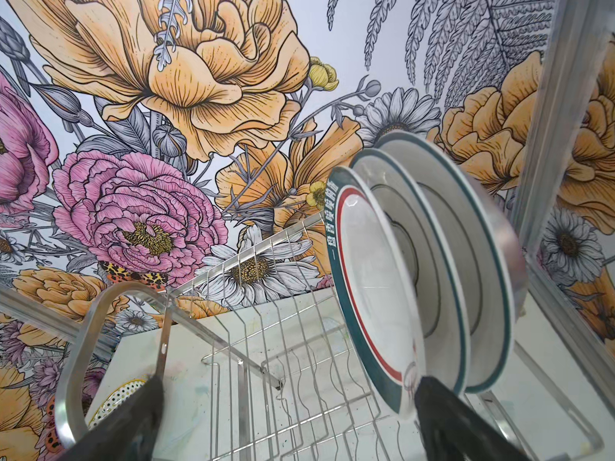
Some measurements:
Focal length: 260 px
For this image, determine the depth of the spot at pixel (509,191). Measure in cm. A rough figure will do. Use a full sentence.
The spot at pixel (509,191) appears at a camera distance of 51cm.
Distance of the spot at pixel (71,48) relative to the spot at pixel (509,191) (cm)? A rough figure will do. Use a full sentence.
The distance separating the spot at pixel (509,191) and the spot at pixel (71,48) is roughly 72cm.
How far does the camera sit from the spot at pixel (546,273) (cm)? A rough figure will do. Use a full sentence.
Measured from the camera, the spot at pixel (546,273) is 54cm away.
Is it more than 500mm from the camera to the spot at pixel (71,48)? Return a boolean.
false
